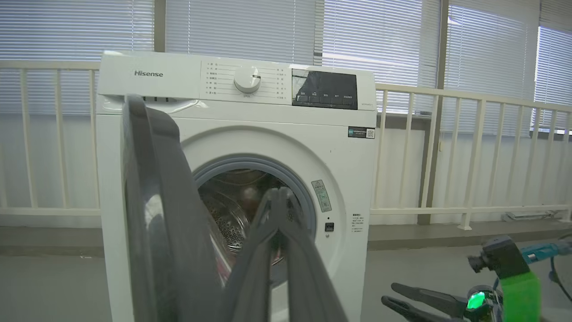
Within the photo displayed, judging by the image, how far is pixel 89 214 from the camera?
43.52 inches

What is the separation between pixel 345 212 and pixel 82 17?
1.573 metres

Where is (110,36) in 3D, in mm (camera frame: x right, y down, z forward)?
(-914, -634, 1098)

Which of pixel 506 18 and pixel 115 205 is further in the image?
pixel 506 18

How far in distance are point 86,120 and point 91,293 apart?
2.605 feet

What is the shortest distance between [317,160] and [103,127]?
42.7 cm

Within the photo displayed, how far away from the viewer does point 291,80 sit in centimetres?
47.4

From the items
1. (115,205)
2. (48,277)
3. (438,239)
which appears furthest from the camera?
(438,239)

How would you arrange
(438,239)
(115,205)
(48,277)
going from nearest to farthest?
1. (115,205)
2. (48,277)
3. (438,239)

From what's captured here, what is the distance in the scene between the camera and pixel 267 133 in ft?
1.529

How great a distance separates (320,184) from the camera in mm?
493

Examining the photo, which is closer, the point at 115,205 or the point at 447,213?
the point at 115,205

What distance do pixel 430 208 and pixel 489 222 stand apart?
47.7 cm

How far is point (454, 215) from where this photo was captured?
4.742 ft

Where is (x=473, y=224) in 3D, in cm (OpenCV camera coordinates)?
(125.0, 45.0, 140.8)

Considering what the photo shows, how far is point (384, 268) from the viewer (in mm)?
1076

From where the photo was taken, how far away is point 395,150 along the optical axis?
135.3 centimetres

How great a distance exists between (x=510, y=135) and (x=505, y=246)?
173.5 centimetres

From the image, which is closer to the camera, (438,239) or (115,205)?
(115,205)

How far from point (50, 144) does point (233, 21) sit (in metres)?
1.135

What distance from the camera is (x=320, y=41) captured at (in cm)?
127.9

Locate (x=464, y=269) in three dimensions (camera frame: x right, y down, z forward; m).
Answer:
(0.889, 0.556, 1.043)

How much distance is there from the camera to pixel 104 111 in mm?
409
